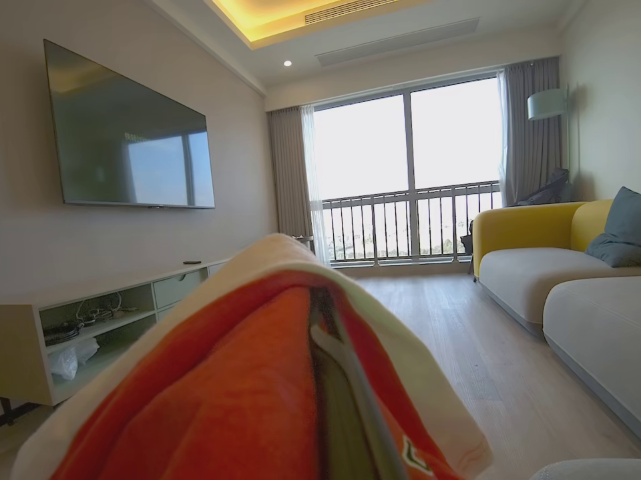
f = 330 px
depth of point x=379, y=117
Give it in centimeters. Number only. 354
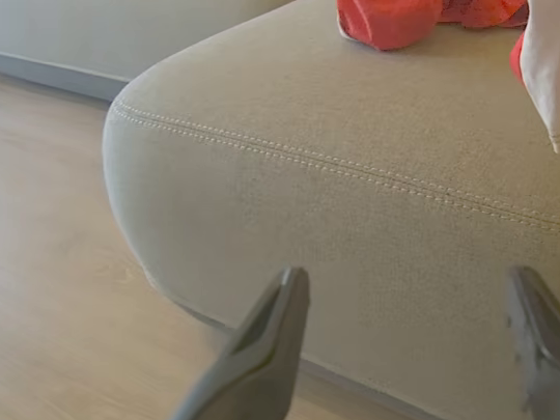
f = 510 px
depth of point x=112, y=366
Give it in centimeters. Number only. 73
